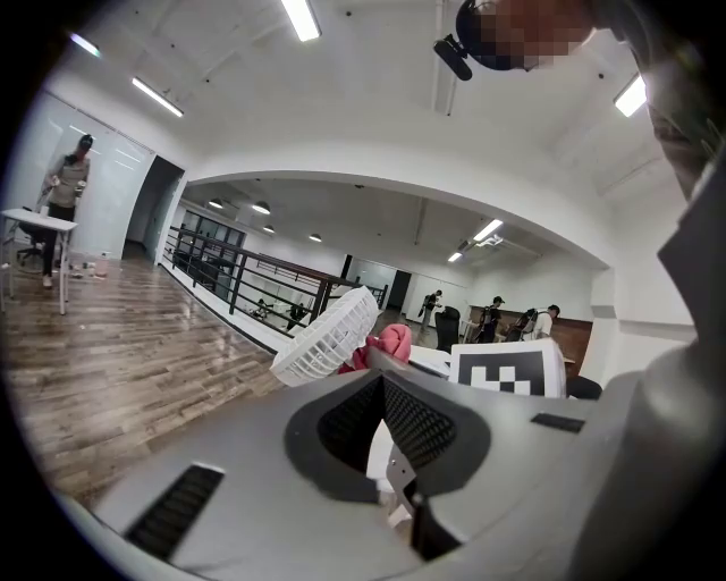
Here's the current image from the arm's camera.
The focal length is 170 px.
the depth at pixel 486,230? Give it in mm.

3146 millimeters

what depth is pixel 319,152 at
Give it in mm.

1780 millimeters

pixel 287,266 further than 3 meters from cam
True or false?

False

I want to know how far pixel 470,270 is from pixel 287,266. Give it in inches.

230.5 inches

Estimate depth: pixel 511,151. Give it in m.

1.403 meters

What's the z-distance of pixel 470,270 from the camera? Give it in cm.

571.0 centimeters

